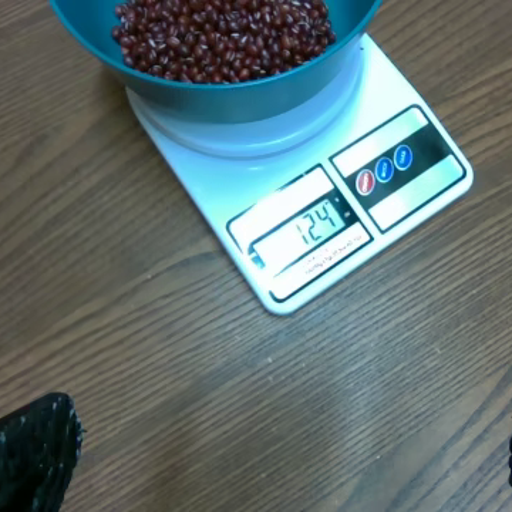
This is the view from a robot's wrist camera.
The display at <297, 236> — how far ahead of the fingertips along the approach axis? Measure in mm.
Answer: Approximately 173 mm.
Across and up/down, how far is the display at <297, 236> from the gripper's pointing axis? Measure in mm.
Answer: Left: 4 mm; down: 34 mm.
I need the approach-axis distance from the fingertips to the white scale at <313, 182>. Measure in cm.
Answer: Approximately 19.2 cm.
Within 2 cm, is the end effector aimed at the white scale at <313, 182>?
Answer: Yep.
